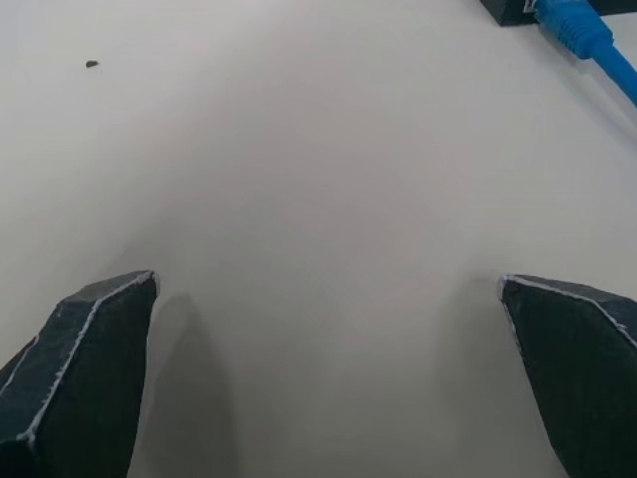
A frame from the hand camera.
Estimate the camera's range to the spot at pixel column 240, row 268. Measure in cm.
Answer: The camera is 11.5 cm from the spot at pixel column 240, row 268.
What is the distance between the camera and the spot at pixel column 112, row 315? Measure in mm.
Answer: Around 74 mm.
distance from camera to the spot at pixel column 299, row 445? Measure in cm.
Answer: Somewhere near 9.1 cm.
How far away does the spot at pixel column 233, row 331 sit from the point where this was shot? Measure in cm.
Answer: Close to 10.5 cm.
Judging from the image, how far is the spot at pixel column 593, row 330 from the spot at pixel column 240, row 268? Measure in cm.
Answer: I'd say 6.8 cm.
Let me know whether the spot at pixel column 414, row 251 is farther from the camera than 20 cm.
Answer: no
